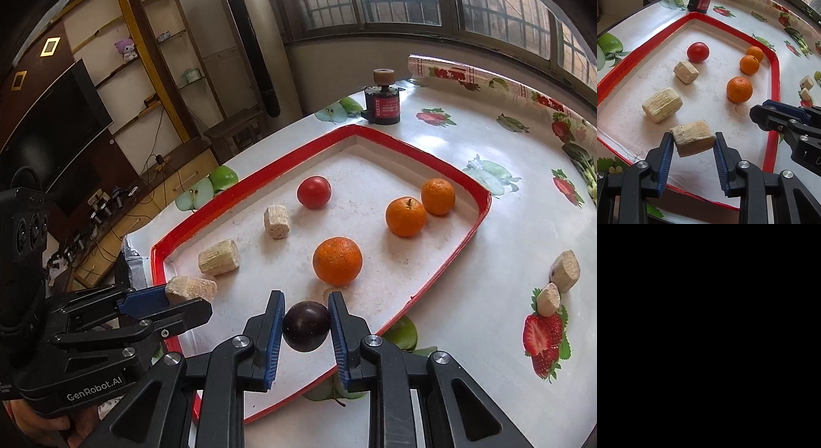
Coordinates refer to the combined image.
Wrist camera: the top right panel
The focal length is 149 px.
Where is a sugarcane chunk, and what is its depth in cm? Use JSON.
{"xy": [693, 141], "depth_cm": 10.3}
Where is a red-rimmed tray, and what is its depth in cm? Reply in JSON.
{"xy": [774, 75], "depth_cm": 24.7}
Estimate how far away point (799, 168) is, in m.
0.168
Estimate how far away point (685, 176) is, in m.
0.134
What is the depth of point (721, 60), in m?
0.250
